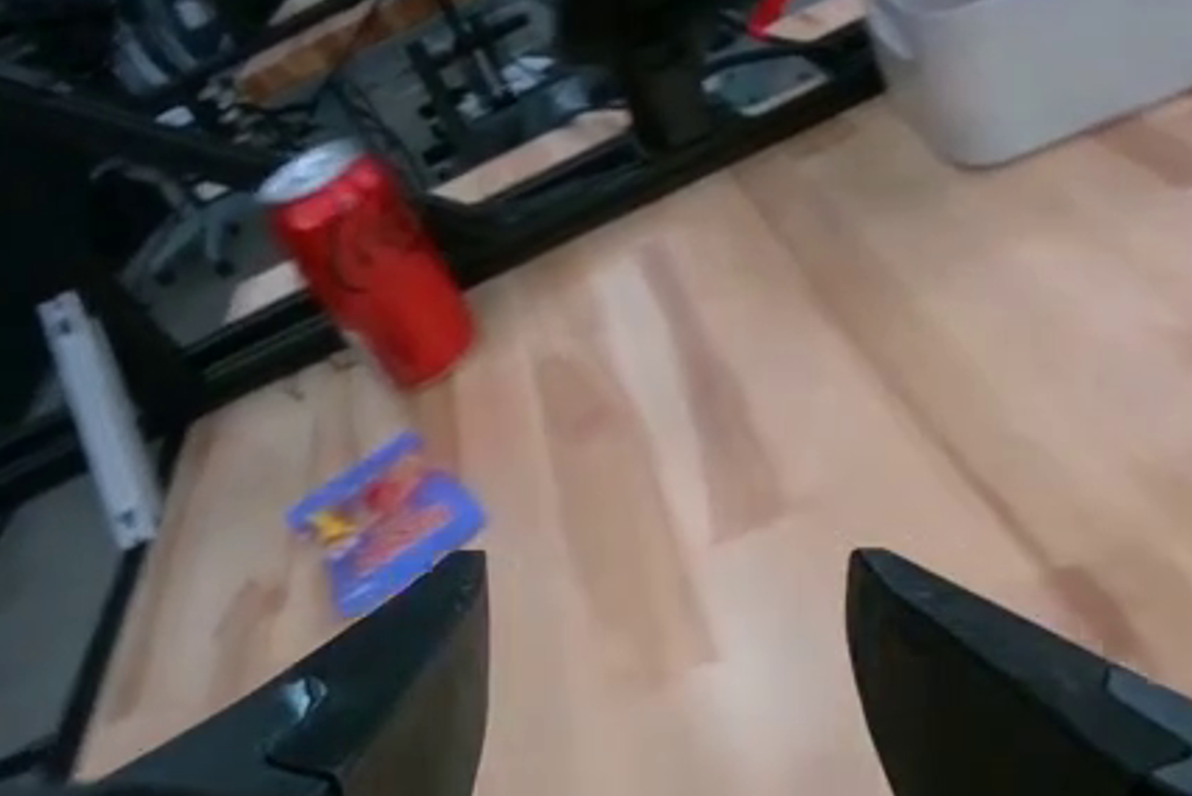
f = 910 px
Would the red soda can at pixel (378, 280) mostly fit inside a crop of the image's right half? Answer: no
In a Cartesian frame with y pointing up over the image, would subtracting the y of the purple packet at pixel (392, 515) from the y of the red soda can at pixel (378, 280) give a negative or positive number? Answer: positive
